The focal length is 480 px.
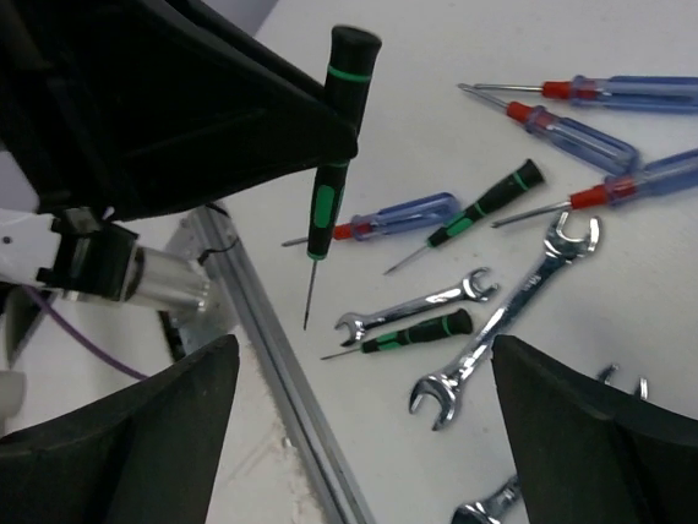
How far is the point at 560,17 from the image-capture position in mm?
353

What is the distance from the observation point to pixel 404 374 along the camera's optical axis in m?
0.364

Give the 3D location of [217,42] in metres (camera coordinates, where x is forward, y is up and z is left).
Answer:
(0.151, 0.068, 0.041)

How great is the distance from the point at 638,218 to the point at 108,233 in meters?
0.450

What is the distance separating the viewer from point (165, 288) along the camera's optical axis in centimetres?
53.0

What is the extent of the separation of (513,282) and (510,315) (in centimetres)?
2.3

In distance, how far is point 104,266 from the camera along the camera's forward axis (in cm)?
46.7

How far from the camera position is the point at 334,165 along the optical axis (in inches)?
7.47

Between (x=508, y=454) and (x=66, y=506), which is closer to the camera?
(x=66, y=506)

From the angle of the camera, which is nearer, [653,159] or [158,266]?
[653,159]

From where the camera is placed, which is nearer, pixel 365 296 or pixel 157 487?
pixel 157 487

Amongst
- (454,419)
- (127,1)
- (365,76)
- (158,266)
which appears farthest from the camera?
(158,266)

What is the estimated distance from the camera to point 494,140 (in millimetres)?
365

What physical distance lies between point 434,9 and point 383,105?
0.325 ft

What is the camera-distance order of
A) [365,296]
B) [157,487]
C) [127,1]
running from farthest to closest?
[365,296] > [127,1] > [157,487]

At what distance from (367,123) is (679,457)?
1.431 ft

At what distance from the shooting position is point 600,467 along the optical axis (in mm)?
79

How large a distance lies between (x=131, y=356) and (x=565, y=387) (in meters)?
0.646

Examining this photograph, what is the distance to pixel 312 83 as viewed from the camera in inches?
7.21

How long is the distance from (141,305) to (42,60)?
44.5cm

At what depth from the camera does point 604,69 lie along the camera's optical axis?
1.051 ft

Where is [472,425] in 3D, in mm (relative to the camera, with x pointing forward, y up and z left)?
(318, -110, -83)

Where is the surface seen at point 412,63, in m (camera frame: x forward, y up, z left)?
(0.445, 0.184, -0.059)
